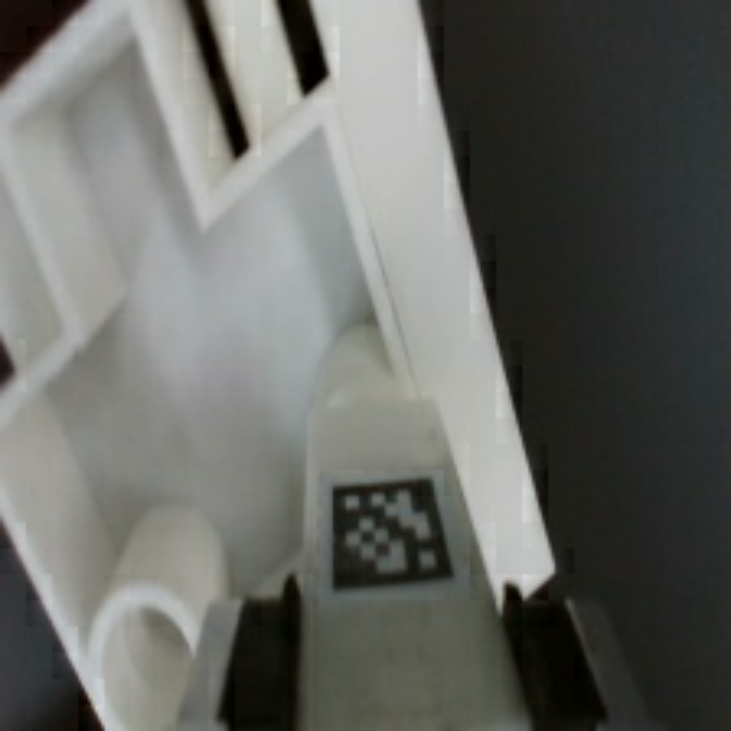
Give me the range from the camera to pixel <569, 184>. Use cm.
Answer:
Pixel <569, 184> has a depth from the camera of 15.1 cm.
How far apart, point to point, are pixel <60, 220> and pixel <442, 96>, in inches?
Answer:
The direct distance between pixel <60, 220> and pixel <442, 96> works out to 3.9 in.
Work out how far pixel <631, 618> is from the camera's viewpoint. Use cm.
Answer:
From the lens, pixel <631, 618> is about 18.0 cm away.
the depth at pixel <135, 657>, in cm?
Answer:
Measured from the camera, pixel <135, 657> is 15.8 cm away.
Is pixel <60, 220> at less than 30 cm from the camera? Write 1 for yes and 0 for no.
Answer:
1
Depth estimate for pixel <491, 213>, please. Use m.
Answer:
The camera sees pixel <491, 213> at a depth of 0.151 m.
